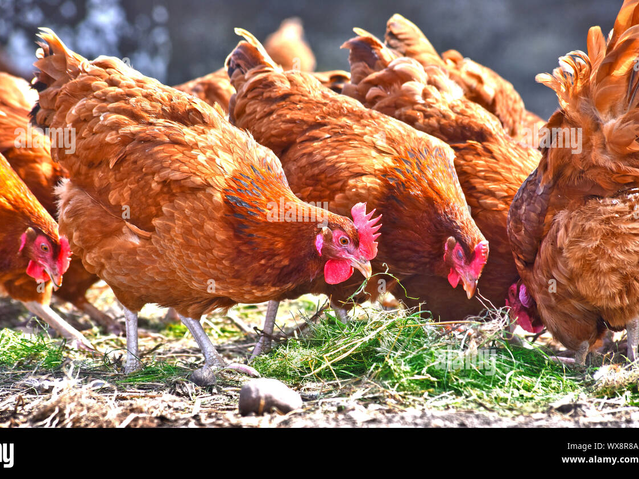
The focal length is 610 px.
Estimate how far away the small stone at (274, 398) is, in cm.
240.4
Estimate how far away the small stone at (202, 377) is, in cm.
283.4
